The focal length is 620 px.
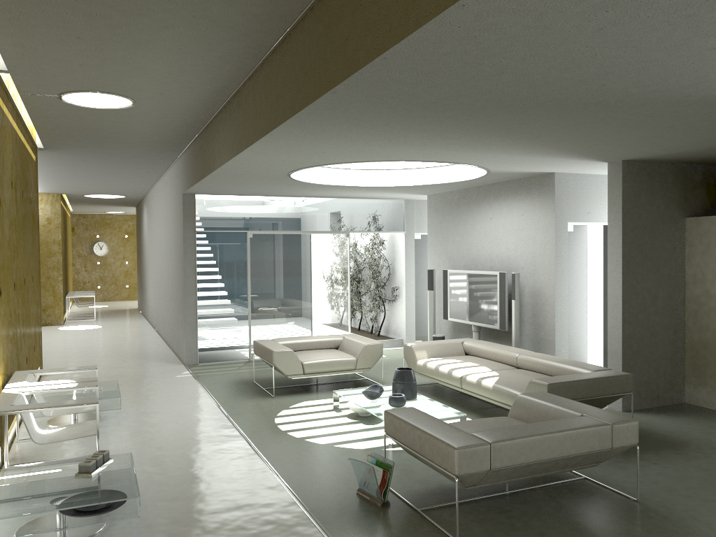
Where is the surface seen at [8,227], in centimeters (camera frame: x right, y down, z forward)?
(-326, -38, 577)

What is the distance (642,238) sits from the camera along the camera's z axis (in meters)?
6.74

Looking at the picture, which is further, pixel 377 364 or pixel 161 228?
pixel 161 228

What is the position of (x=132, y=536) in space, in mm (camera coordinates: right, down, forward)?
(-1400, 1665, 3850)

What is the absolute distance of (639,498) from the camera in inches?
171

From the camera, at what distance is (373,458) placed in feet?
14.7

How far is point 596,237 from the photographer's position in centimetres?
806

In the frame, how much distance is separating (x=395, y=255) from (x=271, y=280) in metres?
2.56

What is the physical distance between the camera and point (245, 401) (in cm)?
736

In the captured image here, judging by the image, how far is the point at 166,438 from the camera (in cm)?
589

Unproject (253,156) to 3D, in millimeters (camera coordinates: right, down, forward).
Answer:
(-1031, -1100, 6114)

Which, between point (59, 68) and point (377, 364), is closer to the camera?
point (59, 68)

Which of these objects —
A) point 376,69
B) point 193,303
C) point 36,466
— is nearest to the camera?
point 376,69

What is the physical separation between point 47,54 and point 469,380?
4.91m

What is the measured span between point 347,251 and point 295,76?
6591 millimetres

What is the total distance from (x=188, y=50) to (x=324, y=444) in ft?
11.6

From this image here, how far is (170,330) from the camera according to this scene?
38.3 feet

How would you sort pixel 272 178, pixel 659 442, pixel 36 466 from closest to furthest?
pixel 36 466 < pixel 659 442 < pixel 272 178

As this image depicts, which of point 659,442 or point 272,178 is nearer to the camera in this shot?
point 659,442

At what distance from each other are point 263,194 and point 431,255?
9.62 feet

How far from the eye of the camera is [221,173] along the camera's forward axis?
7.37 meters

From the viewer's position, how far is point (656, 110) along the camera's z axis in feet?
13.9

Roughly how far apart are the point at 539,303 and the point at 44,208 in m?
12.7
